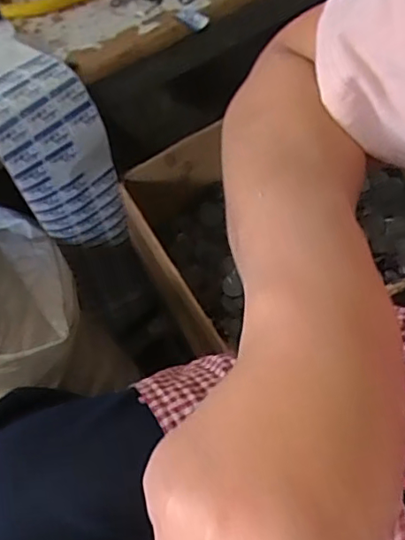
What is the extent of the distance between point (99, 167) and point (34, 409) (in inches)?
12.31

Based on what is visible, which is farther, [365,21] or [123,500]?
[123,500]

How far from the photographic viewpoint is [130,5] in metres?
0.646

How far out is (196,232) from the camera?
0.798m

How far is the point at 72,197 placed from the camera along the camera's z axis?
643 mm

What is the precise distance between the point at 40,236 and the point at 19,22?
229 millimetres

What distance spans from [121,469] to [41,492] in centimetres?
5.3

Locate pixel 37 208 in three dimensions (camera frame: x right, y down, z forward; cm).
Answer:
(-17.9, -6.6, 62.9)

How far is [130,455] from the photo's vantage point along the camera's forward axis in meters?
0.378

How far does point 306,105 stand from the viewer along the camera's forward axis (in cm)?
30.4

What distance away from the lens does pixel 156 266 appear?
27.12 inches

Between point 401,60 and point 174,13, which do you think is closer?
point 401,60

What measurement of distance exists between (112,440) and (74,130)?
1.058 ft

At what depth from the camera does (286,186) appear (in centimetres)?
26.0

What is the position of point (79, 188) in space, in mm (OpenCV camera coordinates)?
(-135, -88, 639)

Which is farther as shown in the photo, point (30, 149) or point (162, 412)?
point (30, 149)

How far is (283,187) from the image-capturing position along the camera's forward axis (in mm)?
258

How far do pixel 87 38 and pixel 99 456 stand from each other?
1.398 ft

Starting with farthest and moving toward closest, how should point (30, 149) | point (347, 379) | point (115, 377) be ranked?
point (115, 377) > point (30, 149) > point (347, 379)

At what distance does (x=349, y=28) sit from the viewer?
0.288m

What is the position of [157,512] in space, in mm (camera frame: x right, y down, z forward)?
(-13, 70, 161)

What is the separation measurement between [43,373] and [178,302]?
0.568 feet

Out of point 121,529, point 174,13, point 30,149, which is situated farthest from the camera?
point 174,13
